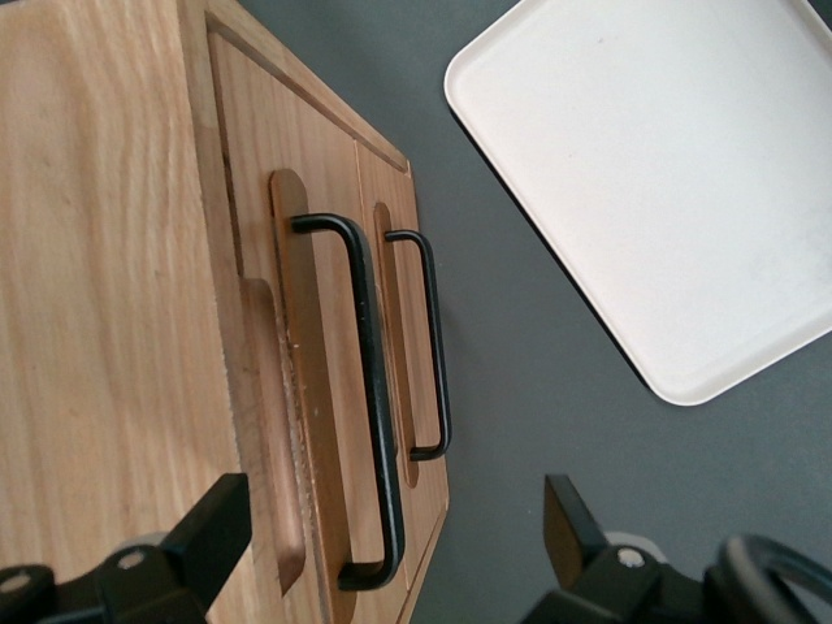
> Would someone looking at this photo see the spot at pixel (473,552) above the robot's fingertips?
No.
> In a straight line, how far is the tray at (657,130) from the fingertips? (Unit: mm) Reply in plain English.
Close to 405 millimetres.
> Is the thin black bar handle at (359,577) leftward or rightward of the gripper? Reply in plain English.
My answer: left.
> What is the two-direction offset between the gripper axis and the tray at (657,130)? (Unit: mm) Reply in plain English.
The sideways and vertical offset from the gripper's axis to the tray at (657,130) is 210 millimetres to the right and 173 millimetres up.
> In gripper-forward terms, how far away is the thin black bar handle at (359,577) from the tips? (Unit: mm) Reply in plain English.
Something like 58 millimetres.
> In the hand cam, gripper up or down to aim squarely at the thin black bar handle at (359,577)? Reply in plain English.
Head down to aim at the thin black bar handle at (359,577).
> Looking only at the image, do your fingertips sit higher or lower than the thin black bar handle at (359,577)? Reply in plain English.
The fingertips are higher in the image.
